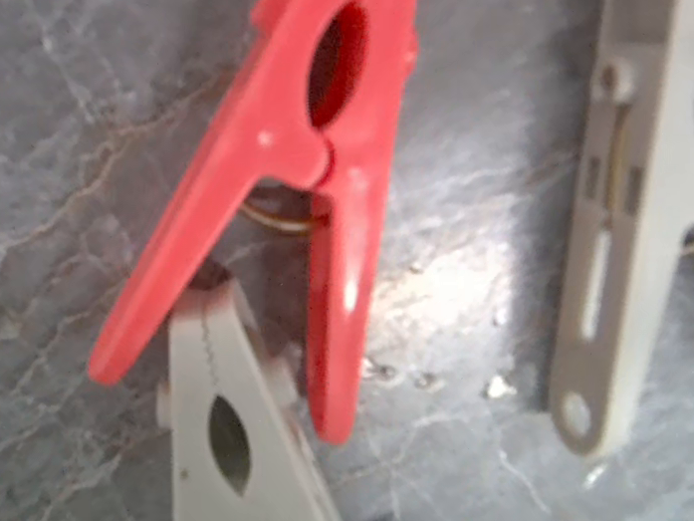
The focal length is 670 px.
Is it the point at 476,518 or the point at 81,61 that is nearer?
the point at 81,61

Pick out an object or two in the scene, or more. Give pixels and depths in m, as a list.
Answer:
- grey clothespin [238,480]: 0.079 m
- red clothespin [310,130]: 0.069 m

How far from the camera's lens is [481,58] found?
0.084 metres

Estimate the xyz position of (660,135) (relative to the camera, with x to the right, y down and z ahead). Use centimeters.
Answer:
(3.1, -1.2, 8.0)

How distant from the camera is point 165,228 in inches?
2.76

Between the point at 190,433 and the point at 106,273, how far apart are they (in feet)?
0.068

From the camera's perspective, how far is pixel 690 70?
7.8 cm

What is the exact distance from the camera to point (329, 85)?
76mm

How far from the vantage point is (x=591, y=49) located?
0.288 ft

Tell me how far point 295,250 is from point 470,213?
2.2 centimetres

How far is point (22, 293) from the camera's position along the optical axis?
0.246ft

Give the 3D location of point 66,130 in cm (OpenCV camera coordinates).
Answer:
(-3.2, -1.4, 7.2)

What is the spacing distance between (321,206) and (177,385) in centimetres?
2.5

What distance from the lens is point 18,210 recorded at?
7.2 centimetres

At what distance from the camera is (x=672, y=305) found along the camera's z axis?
0.331 feet

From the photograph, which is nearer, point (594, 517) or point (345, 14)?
point (345, 14)
